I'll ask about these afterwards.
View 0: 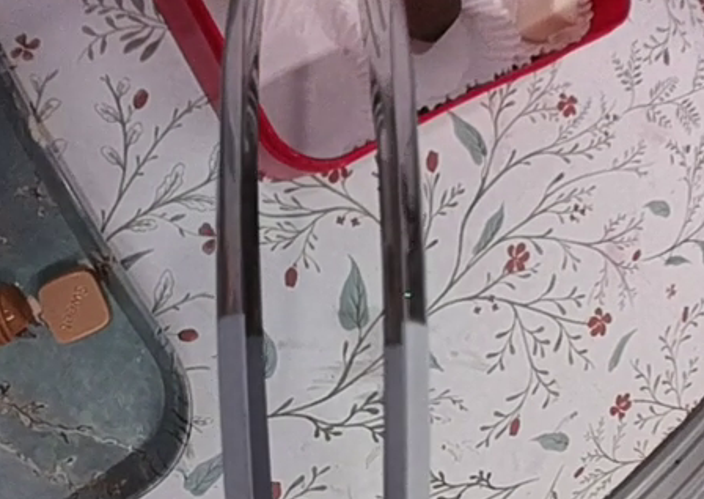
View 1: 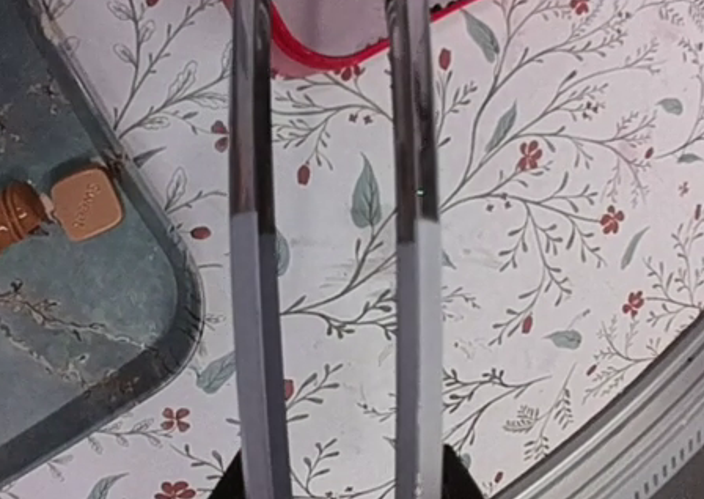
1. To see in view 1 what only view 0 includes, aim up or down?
Up.
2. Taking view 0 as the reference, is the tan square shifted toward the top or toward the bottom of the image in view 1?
Toward the top.
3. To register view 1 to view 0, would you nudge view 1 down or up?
Down.
